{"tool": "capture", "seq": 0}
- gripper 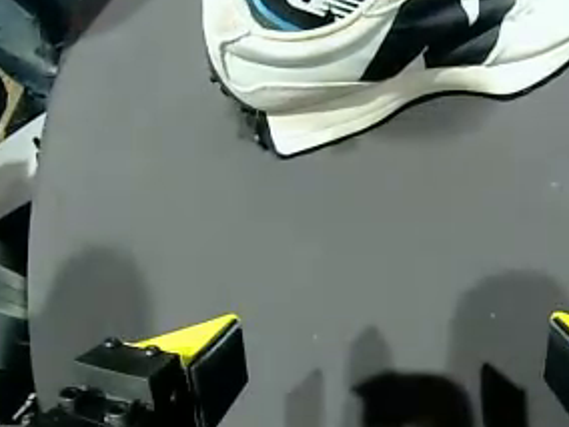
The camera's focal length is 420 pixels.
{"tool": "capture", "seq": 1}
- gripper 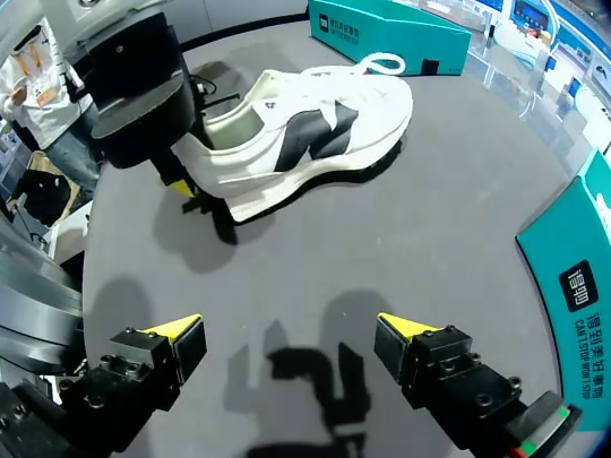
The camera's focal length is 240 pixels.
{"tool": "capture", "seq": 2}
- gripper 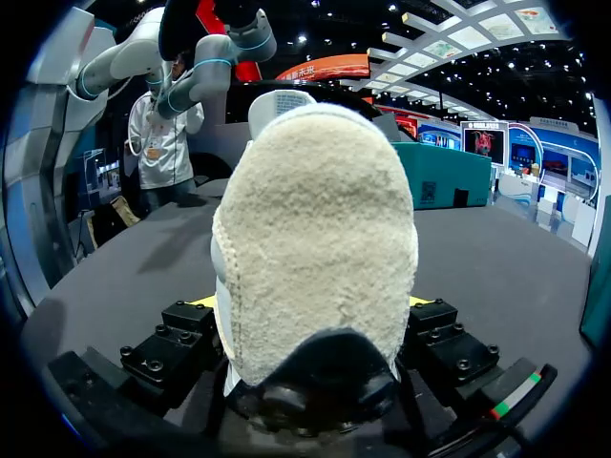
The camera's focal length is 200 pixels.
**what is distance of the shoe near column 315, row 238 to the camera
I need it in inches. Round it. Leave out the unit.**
2

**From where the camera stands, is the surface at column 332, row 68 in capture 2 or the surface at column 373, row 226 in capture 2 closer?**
surface at column 373, row 226 in capture 2

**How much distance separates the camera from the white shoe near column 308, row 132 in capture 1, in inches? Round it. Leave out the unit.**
9

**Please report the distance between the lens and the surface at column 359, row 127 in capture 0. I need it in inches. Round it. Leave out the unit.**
10

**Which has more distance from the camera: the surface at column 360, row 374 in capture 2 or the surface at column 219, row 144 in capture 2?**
surface at column 219, row 144 in capture 2

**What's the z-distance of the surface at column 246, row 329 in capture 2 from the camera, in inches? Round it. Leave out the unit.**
2

